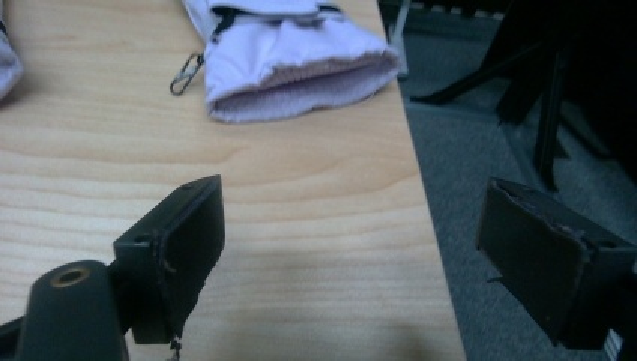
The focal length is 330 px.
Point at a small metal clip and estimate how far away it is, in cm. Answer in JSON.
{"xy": [184, 77], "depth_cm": 20.6}
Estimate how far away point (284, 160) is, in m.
0.167
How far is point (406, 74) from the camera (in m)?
1.340
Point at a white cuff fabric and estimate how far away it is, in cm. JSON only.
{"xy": [295, 62], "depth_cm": 17.3}
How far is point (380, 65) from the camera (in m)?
0.197
